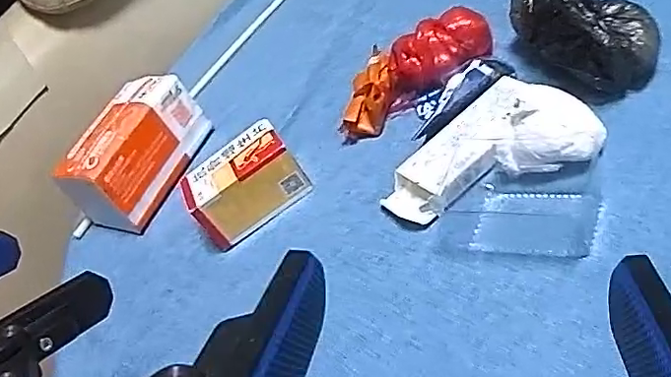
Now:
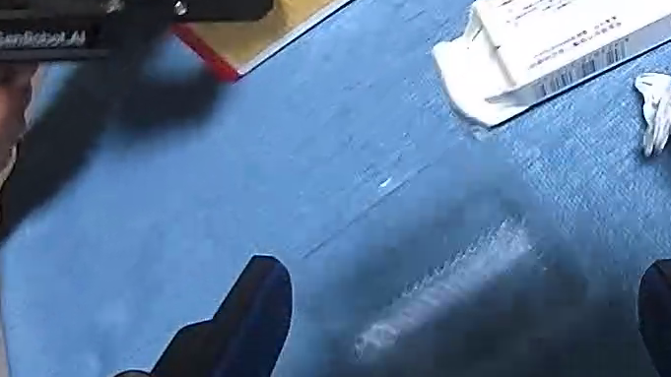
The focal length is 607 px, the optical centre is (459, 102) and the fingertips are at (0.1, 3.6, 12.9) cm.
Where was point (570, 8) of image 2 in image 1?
[449, 154]
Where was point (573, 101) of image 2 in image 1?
[466, 198]
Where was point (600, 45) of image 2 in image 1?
[469, 163]
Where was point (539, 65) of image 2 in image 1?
[443, 182]
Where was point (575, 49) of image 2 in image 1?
[458, 170]
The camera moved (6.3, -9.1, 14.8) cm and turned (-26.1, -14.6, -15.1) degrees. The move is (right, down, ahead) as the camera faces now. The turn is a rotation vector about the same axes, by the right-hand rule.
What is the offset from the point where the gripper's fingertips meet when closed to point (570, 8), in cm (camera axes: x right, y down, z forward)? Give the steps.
Same point in image 1: (449, 154)
Lens distortion: small
With the camera's turn undone = (449, 154) rotated by (26.1, 14.6, 15.1) degrees = (637, -117)
Disparity in y = -117 - 8 = -125 px
Pixels from centre = -117 - 102 = -219 px
Depth = (focal length · move down - pixels from centre · move ahead) / disparity = (607 · (-9.1) - (-219) · 14.8) / (-125) = (-5523.7 - (-3241.2)) / (-125) = -2282.5 / (-125) = 18.3 cm
Right of the camera = (x - centre x) · depth / focal length = (570 - 459) · 18.3 / 607 = 3.3 cm
Down from the camera = (y - centre y) · depth / focal length = (8 - 102) · 18.3 / 607 = -2.8 cm
From the fingertips = (right, down, depth) - fingertips = (3.3, -2.8, 18.3) - (0.1, 3.6, 12.9) = (3.2, -6.4, 5.4) cm
Is that point where the fingertips would close? no
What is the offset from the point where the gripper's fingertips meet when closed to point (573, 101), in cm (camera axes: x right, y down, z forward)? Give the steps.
Same point in image 1: (466, 198)
Lens distortion: small
With the camera's turn undone = (466, 198) rotated by (26.1, 14.6, 15.1) degrees = (640, -64)
Disparity in y = -64 - 101 = -165 px
Pixels from centre = -64 - 102 = -166 px
Depth = (focal length · move down - pixels from centre · move ahead) / disparity = (607 · (-9.1) - (-166) · 14.8) / (-165) = (-5523.7 - (-2456.8)) / (-165) = -3066.9 / (-165) = 18.6 cm
Right of the camera = (x - centre x) · depth / focal length = (573 - 459) · 18.6 / 607 = 3.5 cm
Down from the camera = (y - centre y) · depth / focal length = (101 - 102) · 18.6 / 607 = 0.0 cm
From the fingertips = (right, down, depth) - fingertips = (3.5, 0.0, 18.6) - (0.1, 3.6, 12.9) = (3.4, -3.6, 5.7) cm
Is that point where the fingertips would close? no
